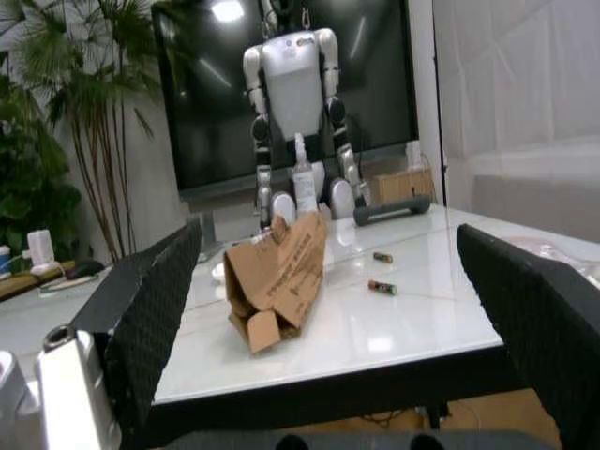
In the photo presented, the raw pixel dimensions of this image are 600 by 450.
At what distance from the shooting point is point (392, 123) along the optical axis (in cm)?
223.4

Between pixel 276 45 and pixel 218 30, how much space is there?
1.48 metres

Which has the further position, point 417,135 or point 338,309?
point 417,135

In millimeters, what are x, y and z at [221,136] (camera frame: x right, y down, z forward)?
(-577, -528, 2345)

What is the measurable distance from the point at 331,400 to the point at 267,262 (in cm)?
17.2

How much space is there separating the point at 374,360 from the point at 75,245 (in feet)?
10.25

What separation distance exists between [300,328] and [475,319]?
0.18 metres

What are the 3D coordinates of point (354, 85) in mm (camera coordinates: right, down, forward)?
(437, -784, 2224)

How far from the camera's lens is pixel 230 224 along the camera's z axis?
2512 millimetres

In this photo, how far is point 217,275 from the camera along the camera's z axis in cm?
57.6

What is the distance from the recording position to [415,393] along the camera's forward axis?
0.26 m

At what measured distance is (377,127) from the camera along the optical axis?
224.3 centimetres

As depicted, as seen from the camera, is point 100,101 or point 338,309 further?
point 100,101

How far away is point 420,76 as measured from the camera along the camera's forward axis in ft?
7.22

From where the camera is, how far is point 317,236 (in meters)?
0.46

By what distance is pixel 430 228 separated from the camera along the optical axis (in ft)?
2.12

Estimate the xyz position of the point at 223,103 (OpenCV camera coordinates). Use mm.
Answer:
(-556, -712, 2317)

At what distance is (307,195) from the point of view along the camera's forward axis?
804 millimetres

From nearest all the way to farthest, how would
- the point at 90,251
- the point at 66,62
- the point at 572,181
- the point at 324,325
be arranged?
the point at 324,325, the point at 572,181, the point at 66,62, the point at 90,251

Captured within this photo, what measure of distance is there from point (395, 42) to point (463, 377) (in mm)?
2297

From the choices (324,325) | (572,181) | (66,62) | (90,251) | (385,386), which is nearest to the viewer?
(385,386)

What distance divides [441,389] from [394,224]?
19.97 inches

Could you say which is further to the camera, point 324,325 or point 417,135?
point 417,135
